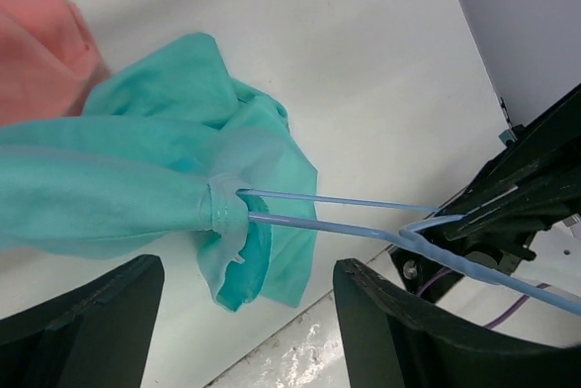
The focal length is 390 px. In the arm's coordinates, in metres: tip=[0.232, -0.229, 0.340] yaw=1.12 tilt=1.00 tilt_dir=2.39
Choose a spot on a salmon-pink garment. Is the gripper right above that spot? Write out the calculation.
Salmon-pink garment: pixel (26, 60)
Going straight down, the gripper lands at: (141, 247)
Error right in the picture ≈ -0.118 m
Error up in the picture ≈ 0.184 m
Picture right, in the arm's axes = (cos(yaw), sin(yaw)) = (cos(1.12), sin(1.12)) = (0.436, 0.900)
Picture up, in the arm's axes = (-sin(yaw), cos(yaw)) = (-0.900, 0.436)
Move = error right × picture right + error up × picture up = -0.118 × (0.436, 0.900) + 0.184 × (-0.900, 0.436) = (-0.217, -0.026) m
Target = tip + move = (0.232, -0.229) + (-0.217, -0.026) = (0.015, -0.255) m
Length of the move = √((-0.217)² + (-0.026)²) = 0.219 m
Lined up (within 0.02 m)? 0.219 ≥ 0.02, so no
